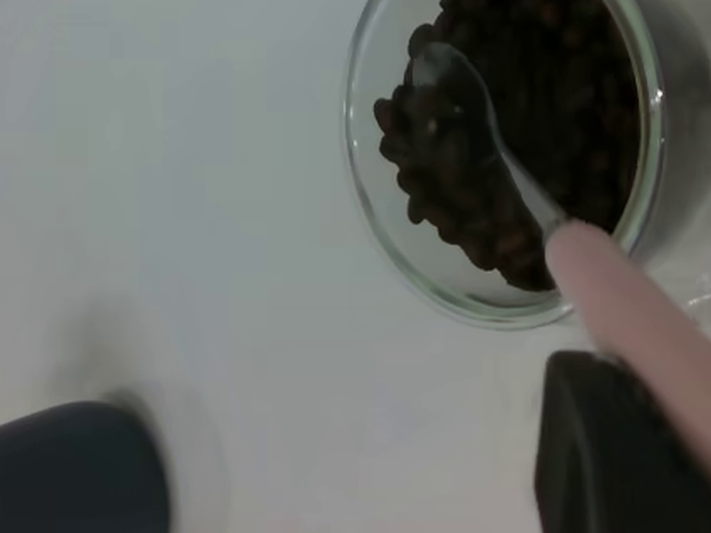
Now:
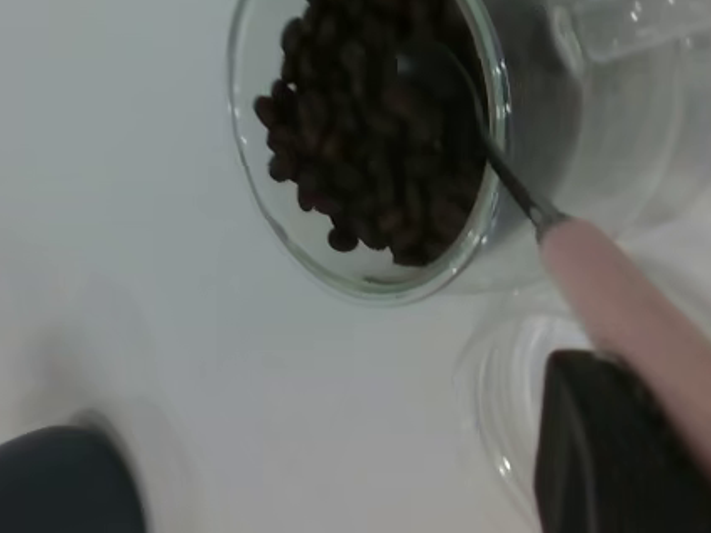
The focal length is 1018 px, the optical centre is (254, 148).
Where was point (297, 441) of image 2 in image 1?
[344, 448]
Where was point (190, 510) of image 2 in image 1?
[219, 503]
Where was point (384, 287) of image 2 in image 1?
[489, 308]
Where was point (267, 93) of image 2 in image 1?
[388, 96]
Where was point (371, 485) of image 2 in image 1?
[419, 502]
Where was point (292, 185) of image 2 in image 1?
[404, 194]
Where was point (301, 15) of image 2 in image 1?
[432, 22]
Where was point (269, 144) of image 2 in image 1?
[381, 150]
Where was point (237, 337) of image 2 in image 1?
[291, 336]
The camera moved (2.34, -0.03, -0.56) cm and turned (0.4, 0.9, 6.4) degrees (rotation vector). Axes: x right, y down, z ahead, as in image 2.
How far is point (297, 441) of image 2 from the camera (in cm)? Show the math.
In image 1: (344, 448)
Lens distortion: small
Without the rotation = (344, 448) rotated by (-0.4, -0.9, -6.4) degrees = (361, 444)
Shift in x = 361 - 297 = 64 px
Pixels from centre = 361 - 254 = 107 px
Depth = (focal length * move right - pixels from centre * move ahead) / shift = (1018 * 2.34 - 107 * (-0.56)) / 64 = (2382.12 - (-59.92)) / 64 = 2442.04 / 64 = 38.2 cm
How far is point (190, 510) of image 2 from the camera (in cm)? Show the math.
In image 1: (219, 503)
Lens distortion: small
Without the rotation = (219, 503) rotated by (-0.4, -0.9, -6.4) degrees = (243, 514)
Shift in x = 243 - 190 = 53 px
Pixels from centre = 243 - 254 = -11 px
Depth = (focal length * move right - pixels from centre * move ahead) / shift = (1018 * 2.34 - (-11) * (-0.56)) / 53 = (2382.12 - 6.16) / 53 = 2375.96 / 53 = 44.8 cm
